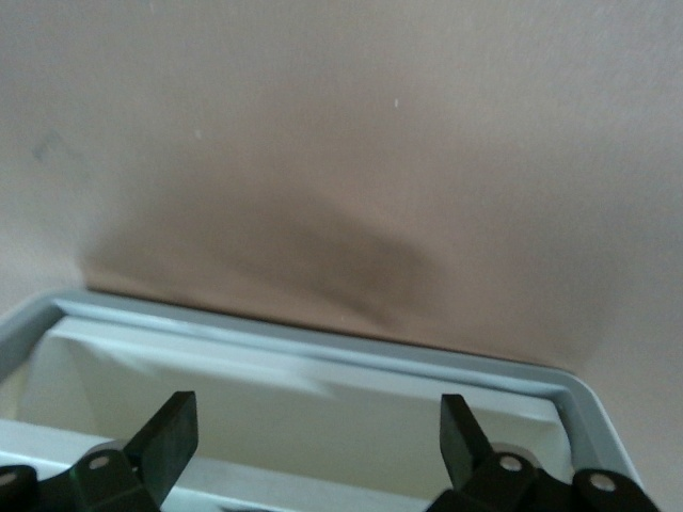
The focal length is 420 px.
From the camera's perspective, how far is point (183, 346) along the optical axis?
0.203 metres

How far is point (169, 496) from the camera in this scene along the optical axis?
0.135 m

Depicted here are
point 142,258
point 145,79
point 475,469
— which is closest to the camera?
point 475,469

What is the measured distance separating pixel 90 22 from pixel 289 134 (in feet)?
0.274

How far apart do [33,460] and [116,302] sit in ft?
0.270

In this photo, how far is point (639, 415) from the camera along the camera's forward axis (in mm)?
210

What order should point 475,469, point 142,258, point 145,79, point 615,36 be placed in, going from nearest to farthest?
1. point 475,469
2. point 615,36
3. point 145,79
4. point 142,258

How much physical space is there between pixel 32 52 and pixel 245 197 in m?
0.099

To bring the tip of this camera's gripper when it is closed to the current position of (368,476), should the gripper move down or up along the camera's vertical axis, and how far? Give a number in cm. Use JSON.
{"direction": "down", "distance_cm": 6.1}

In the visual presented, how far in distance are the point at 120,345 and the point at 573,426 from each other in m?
0.215

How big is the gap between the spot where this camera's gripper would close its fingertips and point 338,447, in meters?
0.070

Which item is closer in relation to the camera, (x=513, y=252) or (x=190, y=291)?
(x=513, y=252)

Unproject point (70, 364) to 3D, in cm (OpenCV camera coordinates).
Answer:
(-14.2, 5.4, 21.2)

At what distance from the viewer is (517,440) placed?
0.634ft

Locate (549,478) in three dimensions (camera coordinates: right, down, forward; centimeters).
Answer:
(5.3, 5.6, 10.6)

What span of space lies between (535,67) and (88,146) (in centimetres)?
18.3

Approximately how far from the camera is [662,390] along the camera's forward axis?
20.0 centimetres

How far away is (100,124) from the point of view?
0.174 meters

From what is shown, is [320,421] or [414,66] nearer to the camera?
[414,66]

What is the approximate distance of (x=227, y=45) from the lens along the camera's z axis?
14.9cm

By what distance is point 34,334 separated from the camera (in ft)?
0.656

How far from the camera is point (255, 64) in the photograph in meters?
0.151

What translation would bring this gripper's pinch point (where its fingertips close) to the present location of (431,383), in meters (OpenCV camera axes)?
(0.051, -0.004, 0.031)

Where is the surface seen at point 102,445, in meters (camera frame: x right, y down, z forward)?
(-0.078, 0.060, 0.133)

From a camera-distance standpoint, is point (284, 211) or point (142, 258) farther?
point (142, 258)

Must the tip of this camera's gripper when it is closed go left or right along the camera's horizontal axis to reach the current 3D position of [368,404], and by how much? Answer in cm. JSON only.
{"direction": "right", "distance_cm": 2.2}

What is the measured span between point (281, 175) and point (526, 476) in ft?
0.442
